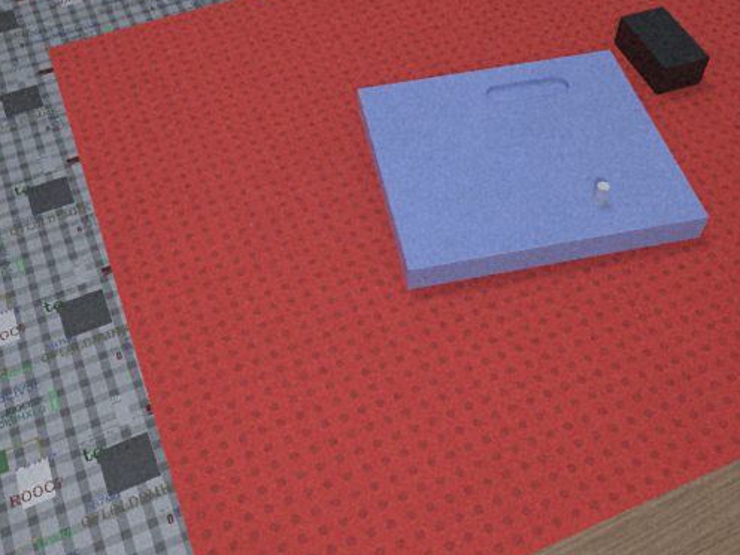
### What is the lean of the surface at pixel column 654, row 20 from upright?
90 deg

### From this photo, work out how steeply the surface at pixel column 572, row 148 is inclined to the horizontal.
0 deg

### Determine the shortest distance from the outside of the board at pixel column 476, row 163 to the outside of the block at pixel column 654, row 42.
1.8cm

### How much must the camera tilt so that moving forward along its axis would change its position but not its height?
53 deg

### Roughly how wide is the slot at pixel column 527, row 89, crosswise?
1.5cm

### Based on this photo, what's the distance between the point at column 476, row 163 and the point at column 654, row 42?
14.3cm

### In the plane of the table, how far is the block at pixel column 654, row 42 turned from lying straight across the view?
72 deg

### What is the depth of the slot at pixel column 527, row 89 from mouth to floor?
0.3cm

